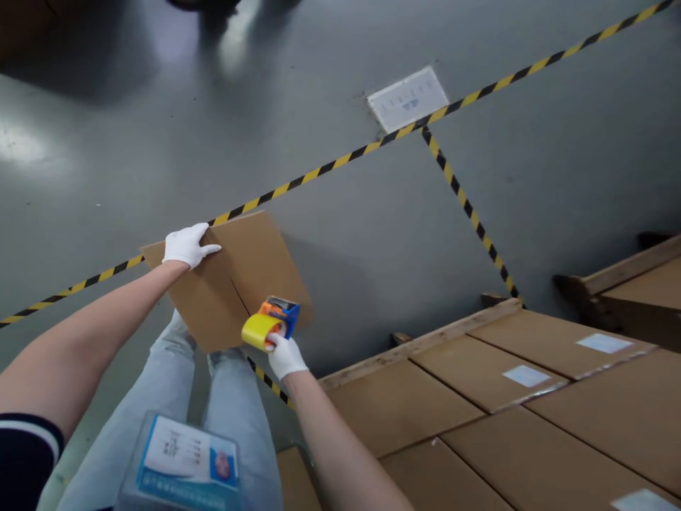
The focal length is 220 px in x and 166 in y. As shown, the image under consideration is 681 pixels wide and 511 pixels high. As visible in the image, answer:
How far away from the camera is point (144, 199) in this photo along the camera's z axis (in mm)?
692

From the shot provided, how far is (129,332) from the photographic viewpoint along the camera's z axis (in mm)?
224

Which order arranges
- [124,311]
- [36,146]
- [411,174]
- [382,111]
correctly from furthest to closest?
[411,174], [382,111], [36,146], [124,311]

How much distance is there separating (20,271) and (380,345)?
188.1cm

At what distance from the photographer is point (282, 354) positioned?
44.6cm

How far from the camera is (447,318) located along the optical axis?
5.732 feet

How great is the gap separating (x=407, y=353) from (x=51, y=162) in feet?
6.694

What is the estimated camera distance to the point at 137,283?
10.90 inches

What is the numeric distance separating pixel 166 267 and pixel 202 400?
1.612ft

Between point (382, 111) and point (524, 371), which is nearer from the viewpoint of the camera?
point (382, 111)

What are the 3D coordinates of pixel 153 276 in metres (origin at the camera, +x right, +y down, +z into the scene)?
(-0.313, 0.052, 0.308)

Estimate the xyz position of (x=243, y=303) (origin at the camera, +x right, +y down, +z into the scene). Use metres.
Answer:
(-0.232, 0.168, 0.545)

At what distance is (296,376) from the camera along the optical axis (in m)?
0.439

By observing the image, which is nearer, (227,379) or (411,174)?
(227,379)

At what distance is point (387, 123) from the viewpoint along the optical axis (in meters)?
1.134

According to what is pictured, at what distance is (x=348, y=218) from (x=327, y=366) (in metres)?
1.011

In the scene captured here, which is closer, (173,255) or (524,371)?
(173,255)

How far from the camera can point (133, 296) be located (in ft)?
0.824

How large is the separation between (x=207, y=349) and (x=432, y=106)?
4.994 ft

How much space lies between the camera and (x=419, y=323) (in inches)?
63.78

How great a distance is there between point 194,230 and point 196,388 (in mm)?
564

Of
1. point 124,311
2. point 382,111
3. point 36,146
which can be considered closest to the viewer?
point 124,311

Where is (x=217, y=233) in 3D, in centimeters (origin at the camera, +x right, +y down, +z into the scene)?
(-26.9, -7.1, 47.4)
